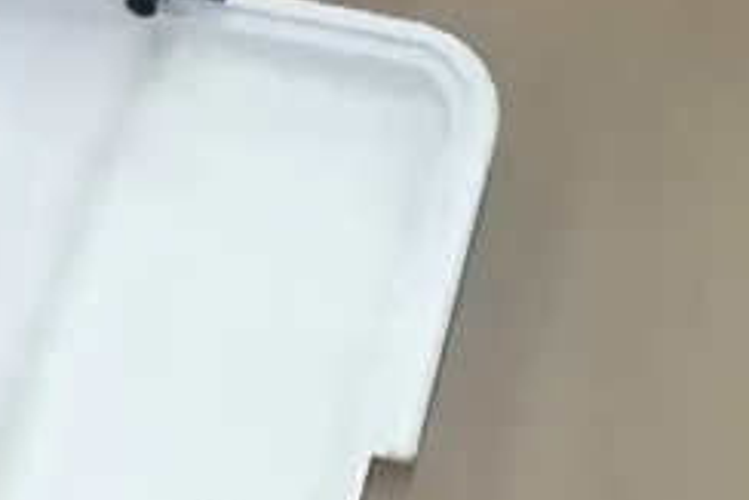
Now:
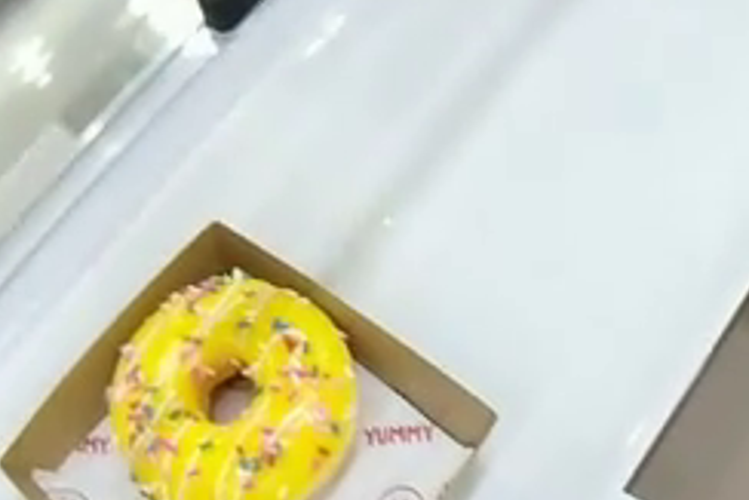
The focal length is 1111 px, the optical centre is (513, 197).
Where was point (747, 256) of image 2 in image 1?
[358, 423]
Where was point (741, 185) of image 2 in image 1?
[331, 343]
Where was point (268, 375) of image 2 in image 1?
out of view
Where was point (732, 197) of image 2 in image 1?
[325, 360]
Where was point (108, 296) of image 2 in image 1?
out of view
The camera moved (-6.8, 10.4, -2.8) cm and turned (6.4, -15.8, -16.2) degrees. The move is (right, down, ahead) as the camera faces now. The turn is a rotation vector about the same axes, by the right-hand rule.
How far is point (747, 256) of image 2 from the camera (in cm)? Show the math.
Same point in image 1: (358, 423)
Lens distortion: small
With the camera's turn undone = (358, 423) rotated by (-6.4, 15.8, 16.2) degrees = (586, 542)
Shift in y = 542 - 256 = 286 px
Pixels from centre = 542 - 197 = 345 px
Depth = (focal length * move down - pixels from centre * move ahead) / shift = (1111 * 10.4 - 345 * (-2.8)) / 286 = (11554.4 - (-966)) / 286 = 12520.4 / 286 = 43.8 cm
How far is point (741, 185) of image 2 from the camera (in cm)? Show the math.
Same point in image 1: (331, 343)
Lens distortion: small
With the camera's turn undone = (331, 343) rotated by (-6.4, 15.8, 16.2) degrees = (584, 454)
Shift in y = 454 - 185 = 269 px
Pixels from centre = 454 - 197 = 257 px
Depth = (focal length * move down - pixels from centre * move ahead) / shift = (1111 * 10.4 - 257 * (-2.8)) / 269 = (11554.4 - (-719.6)) / 269 = 12274 / 269 = 45.6 cm
